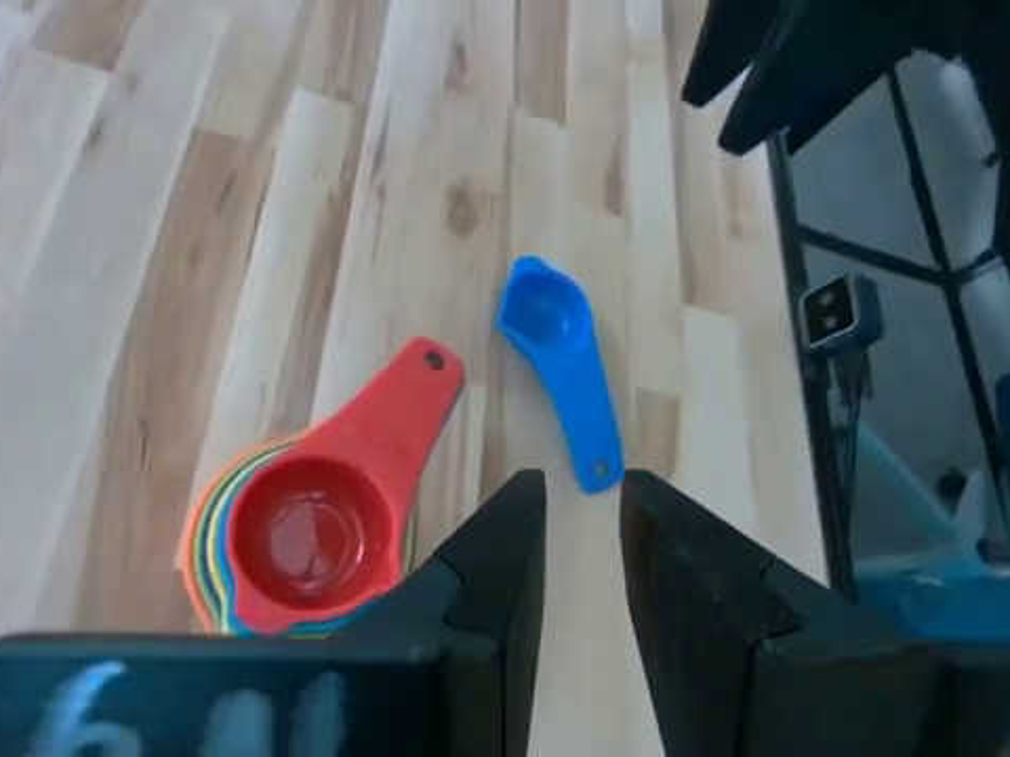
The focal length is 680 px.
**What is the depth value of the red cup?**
0.265 m, roughly.

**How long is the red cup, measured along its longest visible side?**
About 0.098 m, I think.

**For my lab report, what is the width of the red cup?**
The red cup: about 0.055 m.

